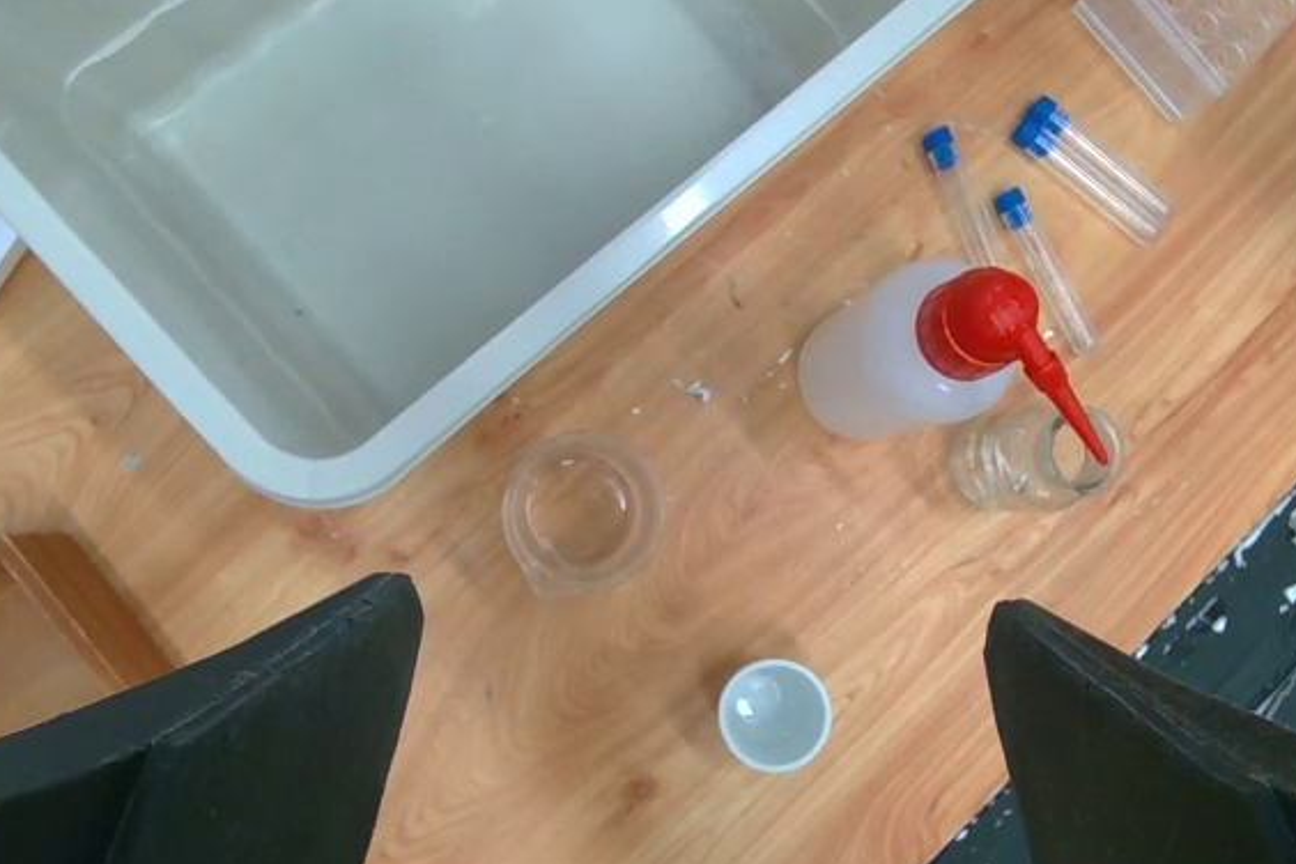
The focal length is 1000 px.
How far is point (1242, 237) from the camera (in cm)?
47.6
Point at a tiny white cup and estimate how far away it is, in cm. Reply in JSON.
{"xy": [777, 718], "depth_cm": 40.6}
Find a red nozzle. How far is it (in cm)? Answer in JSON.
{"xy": [989, 322], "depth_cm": 29.8}
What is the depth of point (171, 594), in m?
0.395
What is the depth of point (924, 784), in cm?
44.3
